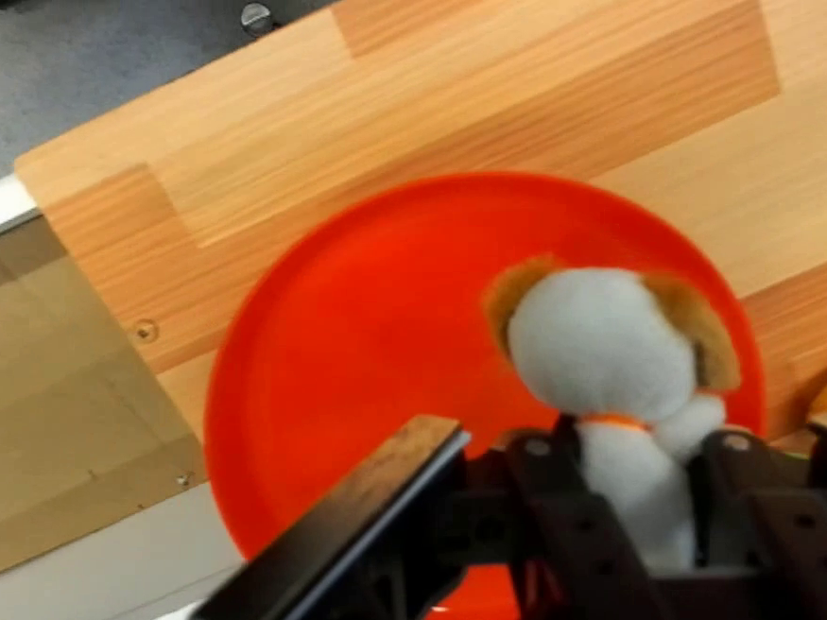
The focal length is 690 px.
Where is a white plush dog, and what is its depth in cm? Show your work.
Position in the image: (613, 336)
Edge pixels: (577, 432), (728, 337)
Apparent span = sqrt((728 - 577)^2 + (432 - 337)^2) = 178 px
Actual span ≈ 4.0 cm
Distance = focal length * actual span / apparent span = 690 * 4.0 / 178 = 15.5 cm
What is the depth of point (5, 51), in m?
0.724
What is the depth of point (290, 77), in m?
0.200
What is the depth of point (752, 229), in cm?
22.9
